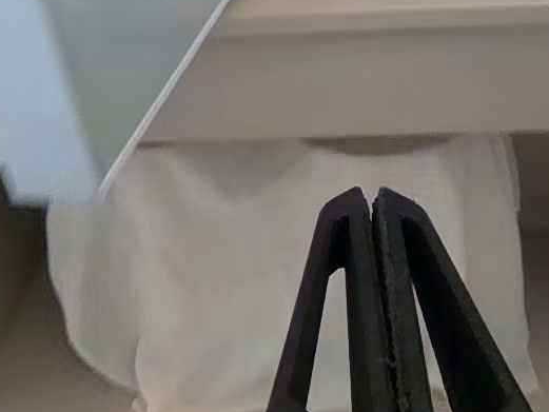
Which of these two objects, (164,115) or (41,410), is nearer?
(164,115)

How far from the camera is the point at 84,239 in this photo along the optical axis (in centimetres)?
74.0

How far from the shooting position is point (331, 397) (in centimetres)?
73.2

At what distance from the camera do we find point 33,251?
1.023 metres

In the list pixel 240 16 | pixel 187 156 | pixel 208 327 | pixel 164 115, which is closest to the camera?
pixel 240 16

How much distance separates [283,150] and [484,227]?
0.226m

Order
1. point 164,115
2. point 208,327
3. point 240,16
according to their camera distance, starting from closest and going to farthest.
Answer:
point 240,16 < point 164,115 < point 208,327

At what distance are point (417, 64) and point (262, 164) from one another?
0.239 metres

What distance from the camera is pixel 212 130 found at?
543 mm

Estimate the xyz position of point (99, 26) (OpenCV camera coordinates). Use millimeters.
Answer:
(-69, -70, 279)

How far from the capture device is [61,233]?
2.438 feet

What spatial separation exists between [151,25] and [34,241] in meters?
0.765

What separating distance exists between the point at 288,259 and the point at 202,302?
11.4 centimetres

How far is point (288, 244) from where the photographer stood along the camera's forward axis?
720 mm

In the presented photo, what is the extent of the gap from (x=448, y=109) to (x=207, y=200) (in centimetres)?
28.5

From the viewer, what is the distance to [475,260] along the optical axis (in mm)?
718

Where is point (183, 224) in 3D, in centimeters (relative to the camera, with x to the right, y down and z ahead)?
(-9.4, 2.0, 72.5)

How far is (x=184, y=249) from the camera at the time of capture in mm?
739

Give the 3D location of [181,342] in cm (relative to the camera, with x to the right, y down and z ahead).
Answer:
(-10.6, 15.8, 78.8)

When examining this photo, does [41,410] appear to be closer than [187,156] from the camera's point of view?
No

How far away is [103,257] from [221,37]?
34.8 cm

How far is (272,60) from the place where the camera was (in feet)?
1.636
